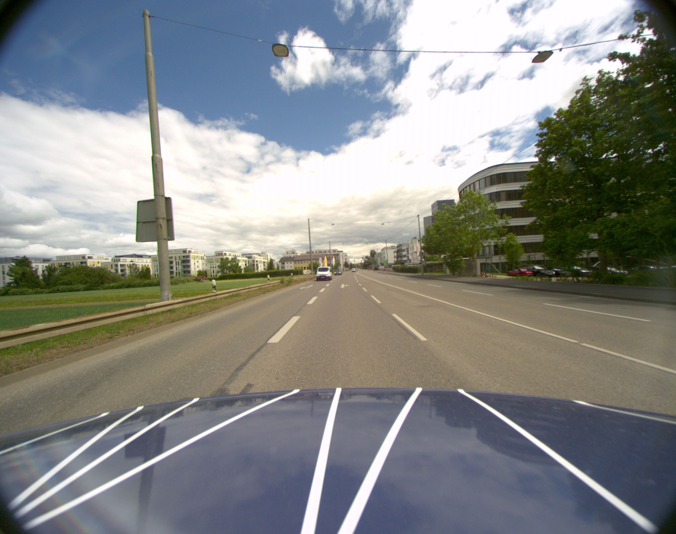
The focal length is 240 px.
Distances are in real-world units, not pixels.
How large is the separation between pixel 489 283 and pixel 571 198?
10.2 metres

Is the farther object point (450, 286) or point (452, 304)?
point (450, 286)

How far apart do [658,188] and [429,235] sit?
21.0m

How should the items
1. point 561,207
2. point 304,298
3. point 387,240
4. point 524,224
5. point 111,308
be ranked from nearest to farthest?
point 304,298
point 561,207
point 111,308
point 524,224
point 387,240

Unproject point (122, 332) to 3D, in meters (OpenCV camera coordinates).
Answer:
(-5.31, 1.55, 5.83)

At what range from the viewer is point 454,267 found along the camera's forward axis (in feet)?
102

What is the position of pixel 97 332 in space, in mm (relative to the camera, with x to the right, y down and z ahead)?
(-5695, 1464, 5583)

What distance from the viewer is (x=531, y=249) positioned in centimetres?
4591

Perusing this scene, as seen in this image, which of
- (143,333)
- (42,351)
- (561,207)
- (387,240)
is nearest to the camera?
(42,351)

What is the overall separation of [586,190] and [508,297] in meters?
14.3

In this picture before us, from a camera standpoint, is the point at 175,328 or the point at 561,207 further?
the point at 561,207

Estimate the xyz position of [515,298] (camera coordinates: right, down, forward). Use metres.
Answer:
(8.40, 1.38, 11.28)

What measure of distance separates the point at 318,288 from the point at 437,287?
9.85 m

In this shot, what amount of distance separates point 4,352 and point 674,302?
58.5ft

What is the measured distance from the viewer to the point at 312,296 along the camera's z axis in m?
14.8

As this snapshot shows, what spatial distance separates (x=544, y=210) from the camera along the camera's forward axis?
57.6 ft

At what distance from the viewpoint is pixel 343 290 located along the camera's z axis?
18.0m

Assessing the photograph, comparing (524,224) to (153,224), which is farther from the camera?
(524,224)

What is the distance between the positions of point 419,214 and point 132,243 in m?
38.7

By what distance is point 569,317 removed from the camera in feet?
23.9

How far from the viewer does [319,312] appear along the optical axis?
9.35 metres

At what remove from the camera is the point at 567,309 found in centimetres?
839

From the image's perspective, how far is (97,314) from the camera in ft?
65.2
